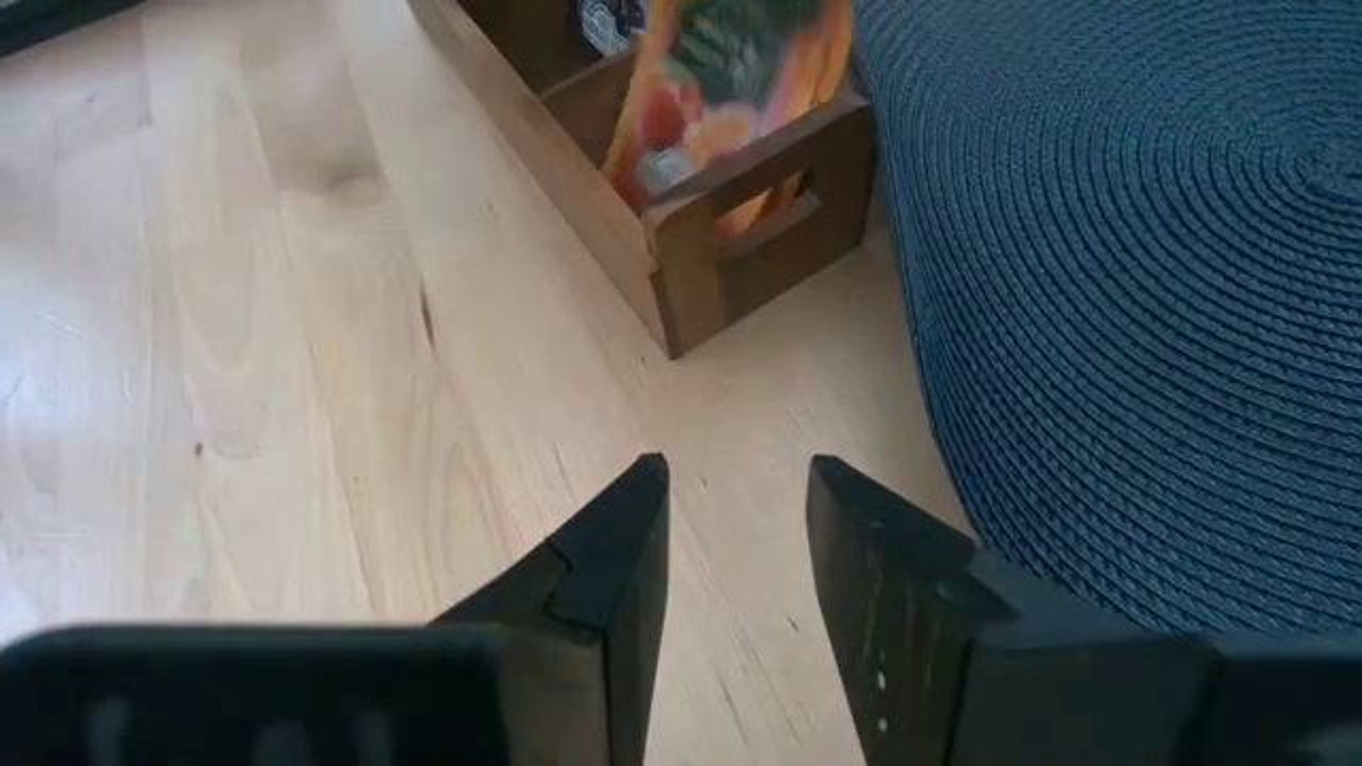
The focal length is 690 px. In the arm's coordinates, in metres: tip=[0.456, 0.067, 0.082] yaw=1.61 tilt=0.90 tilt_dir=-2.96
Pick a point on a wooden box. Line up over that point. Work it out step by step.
Wooden box: at (692, 275)
Spot straight below the gripper: (777, 617)
Gap right in the picture ≈ -0.016 m
Gap up in the picture ≈ 0.086 m
Picture right, in the arm's axes = (cos(yaw), sin(yaw)) = (cos(1.61), sin(1.61)) = (-0.039, 0.999)
Picture up, in the arm's axes = (-sin(yaw), cos(yaw)) = (-0.999, -0.039)
Move = gap right × picture right + gap up × picture up = -0.016 × (-0.039, 0.999) + 0.086 × (-0.999, -0.039) = (-0.085, -0.019) m
New position = tip + move = (0.456, 0.067) + (-0.085, -0.019) = (0.371, 0.048) m
Length of the move = √((-0.085)² + (-0.019)²) = 0.087 m
Already lined up (within 0.02 m)? 0.087 ≥ 0.02, so no
